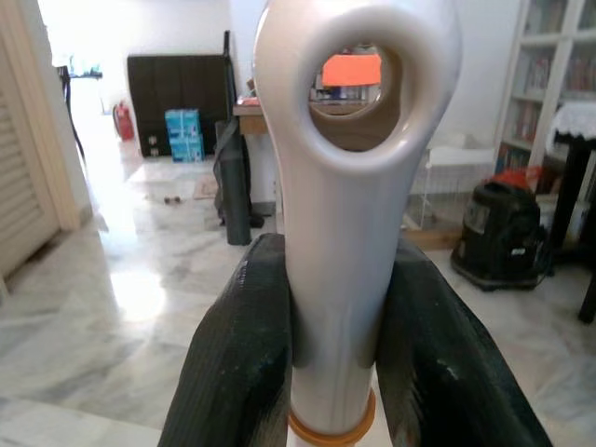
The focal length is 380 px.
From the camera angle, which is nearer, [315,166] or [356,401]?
[315,166]

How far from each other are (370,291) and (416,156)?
25mm

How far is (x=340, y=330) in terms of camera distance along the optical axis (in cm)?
7.3

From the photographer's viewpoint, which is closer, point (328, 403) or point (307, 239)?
point (307, 239)

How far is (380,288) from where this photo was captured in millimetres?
71

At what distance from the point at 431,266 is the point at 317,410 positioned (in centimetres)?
4.4

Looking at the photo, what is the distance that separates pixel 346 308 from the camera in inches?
2.76

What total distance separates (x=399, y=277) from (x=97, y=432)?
1.167 m

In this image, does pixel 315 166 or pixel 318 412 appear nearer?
pixel 315 166

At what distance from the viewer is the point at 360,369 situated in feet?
0.273

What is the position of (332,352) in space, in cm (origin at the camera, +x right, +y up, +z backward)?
(0.6, -2.7, -7.7)

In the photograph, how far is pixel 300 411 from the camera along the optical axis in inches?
3.62

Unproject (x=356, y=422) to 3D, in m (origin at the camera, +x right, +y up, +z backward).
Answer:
(0.014, -0.051, -0.096)

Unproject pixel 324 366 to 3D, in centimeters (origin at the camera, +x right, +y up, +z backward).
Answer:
(0.5, -3.1, -8.0)

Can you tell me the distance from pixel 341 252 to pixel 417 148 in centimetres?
2.1

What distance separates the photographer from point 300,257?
0.067 metres

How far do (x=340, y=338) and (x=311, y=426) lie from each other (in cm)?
3.4

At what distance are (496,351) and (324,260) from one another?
33mm

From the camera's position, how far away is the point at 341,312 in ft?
0.232

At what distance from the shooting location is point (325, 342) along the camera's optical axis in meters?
0.075

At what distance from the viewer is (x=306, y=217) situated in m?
0.063
